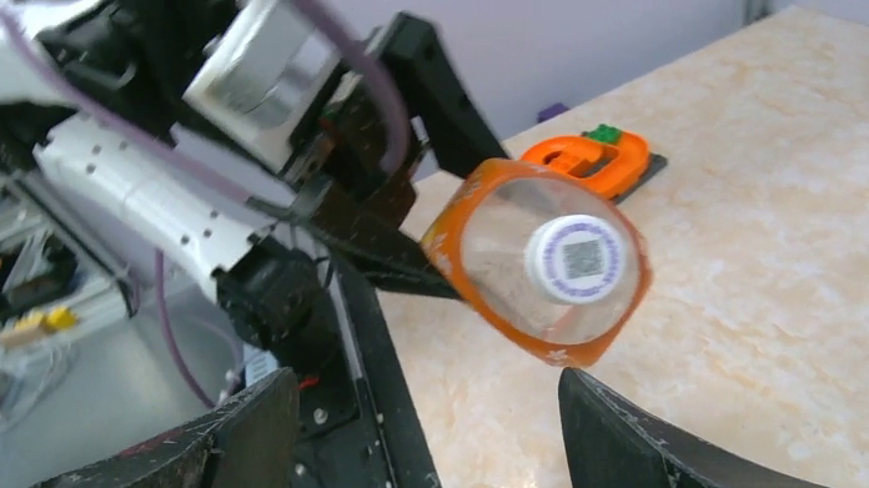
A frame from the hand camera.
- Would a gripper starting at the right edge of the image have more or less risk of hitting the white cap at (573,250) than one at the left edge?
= more
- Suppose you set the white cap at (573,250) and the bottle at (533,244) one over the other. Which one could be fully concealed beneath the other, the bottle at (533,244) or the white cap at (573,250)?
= the white cap
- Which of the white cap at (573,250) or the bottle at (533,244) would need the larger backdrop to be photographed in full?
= the bottle
